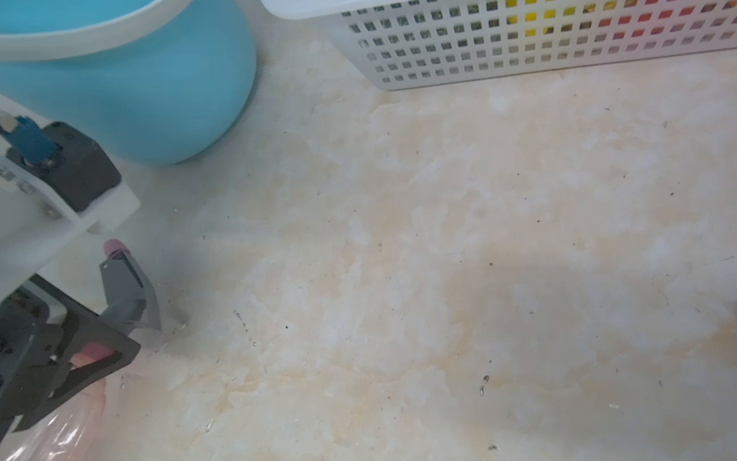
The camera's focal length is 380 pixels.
Depth comparison between the surface at [474, 304] and the surface at [256, 382]: which is farther?
the surface at [256, 382]
From the camera's point of view, is the surface at [453, 77] or the surface at [348, 27] farther away?
the surface at [453, 77]
Is distance camera to the surface at [490, 352] smaller than 30 centimetres?
yep
How far do you reckon the surface at [474, 304] is from the surface at [408, 367], in centimetres? Say it as you would aloud.
six centimetres
Who's closer to the camera, the surface at [408, 367] or the surface at [231, 394]?
the surface at [408, 367]
Between the surface at [348, 27] and the surface at [256, 382], what's the distance, in centimetres? Say it as you would aloud.
twenty-two centimetres
